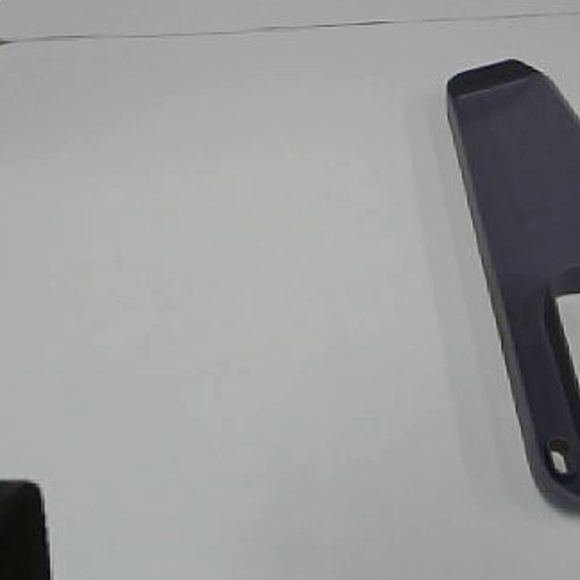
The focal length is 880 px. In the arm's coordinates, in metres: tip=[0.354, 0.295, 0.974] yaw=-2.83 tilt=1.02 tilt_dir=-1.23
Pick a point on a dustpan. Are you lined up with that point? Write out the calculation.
Dustpan: at (557, 221)
Where the gripper would land if lowered straight down: below the image
Offset right in the image ≈ 0.135 m
Offset up in the image ≈ 0.305 m
Image right, in the arm's axes = (cos(yaw), sin(yaw)) = (cos(-2.83), sin(-2.83)) = (-0.952, -0.307)
Image up, in the arm's axes = (-sin(yaw), cos(yaw)) = (0.307, -0.952)
Move = offset right · image right + offset up · image up = 0.135 · (-0.952, -0.307) + 0.305 · (0.307, -0.952) = (-0.035, -0.332) m
Target = tip + move = (0.354, 0.295) + (-0.035, -0.332) = (0.319, -0.037) m
Length of the move = √((-0.035)² + (-0.332)²) = 0.334 m
Lined up (within 0.02 m)? 0.334 ≥ 0.02, so no
